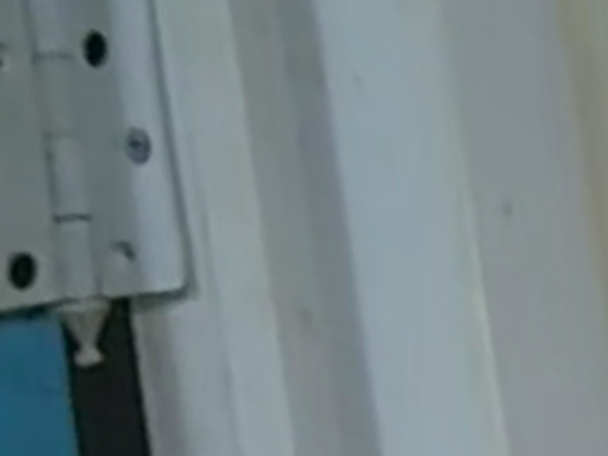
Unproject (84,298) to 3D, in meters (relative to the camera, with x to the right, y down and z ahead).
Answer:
(-0.049, 0.016, 0.346)

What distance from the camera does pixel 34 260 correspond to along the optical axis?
0.344 metres

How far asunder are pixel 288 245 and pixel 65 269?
2.77 inches

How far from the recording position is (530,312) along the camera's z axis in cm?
28.3

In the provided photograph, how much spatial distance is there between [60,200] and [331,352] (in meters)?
0.080

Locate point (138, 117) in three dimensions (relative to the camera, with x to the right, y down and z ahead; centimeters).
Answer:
(-3.5, -2.4, 33.0)

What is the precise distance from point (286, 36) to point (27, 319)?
9.3 cm

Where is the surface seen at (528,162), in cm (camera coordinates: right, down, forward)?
(4.3, -1.2, 28.8)

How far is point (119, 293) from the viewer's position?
0.341 m

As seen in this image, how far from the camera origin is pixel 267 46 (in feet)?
0.980

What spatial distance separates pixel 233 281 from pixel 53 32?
8.4 centimetres

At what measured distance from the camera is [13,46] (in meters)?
0.344

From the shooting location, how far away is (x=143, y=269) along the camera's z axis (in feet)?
1.096

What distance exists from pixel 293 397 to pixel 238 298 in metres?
0.022

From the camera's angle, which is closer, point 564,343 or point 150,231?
point 564,343

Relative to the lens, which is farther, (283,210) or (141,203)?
(141,203)

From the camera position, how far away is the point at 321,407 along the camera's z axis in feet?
0.983

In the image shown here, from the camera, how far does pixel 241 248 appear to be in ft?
0.964

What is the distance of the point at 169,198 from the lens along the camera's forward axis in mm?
329

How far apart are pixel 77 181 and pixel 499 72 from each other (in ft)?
0.355

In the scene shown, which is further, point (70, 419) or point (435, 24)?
point (70, 419)
